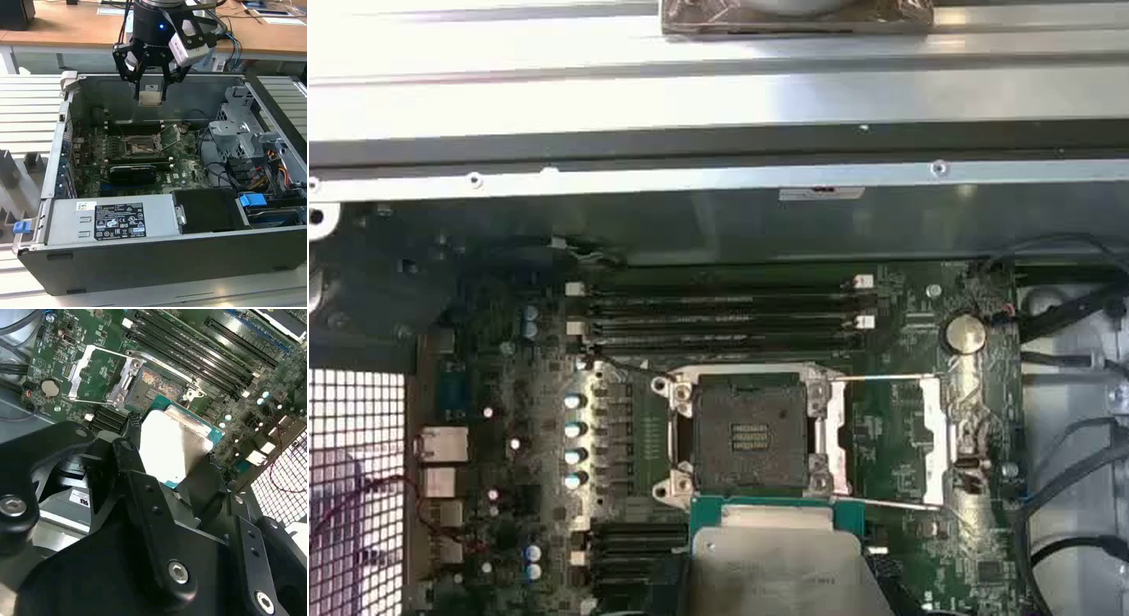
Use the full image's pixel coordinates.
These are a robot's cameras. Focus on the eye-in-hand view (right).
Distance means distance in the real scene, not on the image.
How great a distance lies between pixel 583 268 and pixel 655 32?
0.505 ft

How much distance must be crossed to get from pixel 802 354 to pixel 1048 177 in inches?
6.52

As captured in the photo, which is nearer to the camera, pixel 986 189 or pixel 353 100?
pixel 986 189

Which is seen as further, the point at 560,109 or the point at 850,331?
the point at 560,109

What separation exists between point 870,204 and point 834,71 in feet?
0.53

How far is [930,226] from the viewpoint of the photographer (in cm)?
27.4

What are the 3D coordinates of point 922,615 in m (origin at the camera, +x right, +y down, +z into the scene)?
(0.038, 0.058, 0.112)

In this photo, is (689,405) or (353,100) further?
(353,100)

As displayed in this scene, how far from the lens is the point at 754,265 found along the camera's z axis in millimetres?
329

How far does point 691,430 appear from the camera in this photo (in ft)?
1.05

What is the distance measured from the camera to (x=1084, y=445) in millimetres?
325

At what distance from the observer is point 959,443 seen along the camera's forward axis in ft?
1.03

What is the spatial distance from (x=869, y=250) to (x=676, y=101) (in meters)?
0.14

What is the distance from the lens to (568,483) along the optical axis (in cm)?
31.4

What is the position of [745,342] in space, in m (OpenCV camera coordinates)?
(0.014, 0.019, 0.326)

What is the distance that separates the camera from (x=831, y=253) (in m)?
0.32

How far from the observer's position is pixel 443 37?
1.222ft
